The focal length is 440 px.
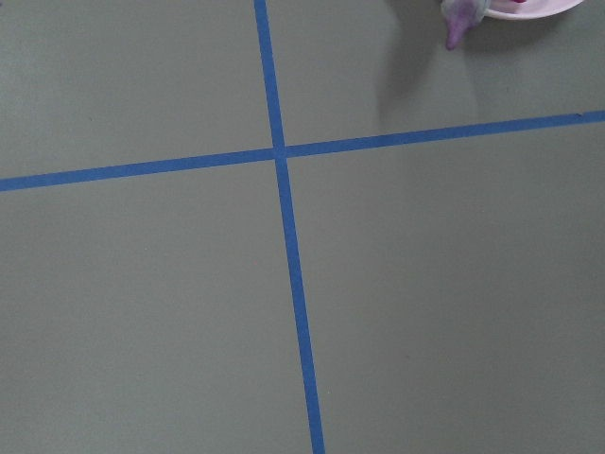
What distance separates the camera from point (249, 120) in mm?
360

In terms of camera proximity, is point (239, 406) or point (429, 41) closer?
point (239, 406)

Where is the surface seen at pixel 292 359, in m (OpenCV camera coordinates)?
(-0.008, 0.105, 0.352)

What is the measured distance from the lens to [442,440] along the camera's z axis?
35.8cm

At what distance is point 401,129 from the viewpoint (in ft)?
1.209

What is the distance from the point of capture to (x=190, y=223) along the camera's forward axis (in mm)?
352

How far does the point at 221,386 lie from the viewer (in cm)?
34.7

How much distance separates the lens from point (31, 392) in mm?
337

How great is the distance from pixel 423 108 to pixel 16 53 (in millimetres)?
335

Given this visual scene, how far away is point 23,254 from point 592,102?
490mm

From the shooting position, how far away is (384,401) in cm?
35.6

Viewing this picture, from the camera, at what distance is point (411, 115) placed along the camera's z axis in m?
0.370

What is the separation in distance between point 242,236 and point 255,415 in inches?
5.60

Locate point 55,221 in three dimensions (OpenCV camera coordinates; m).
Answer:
(-0.195, -0.006, 0.345)

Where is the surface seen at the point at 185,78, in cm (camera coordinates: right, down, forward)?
(-9.5, -12.3, 35.8)

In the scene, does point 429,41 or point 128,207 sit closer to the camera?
point 128,207

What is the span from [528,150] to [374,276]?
0.172 metres

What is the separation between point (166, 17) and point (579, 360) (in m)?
0.447

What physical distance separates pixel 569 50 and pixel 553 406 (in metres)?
0.306

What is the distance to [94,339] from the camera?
0.342 m
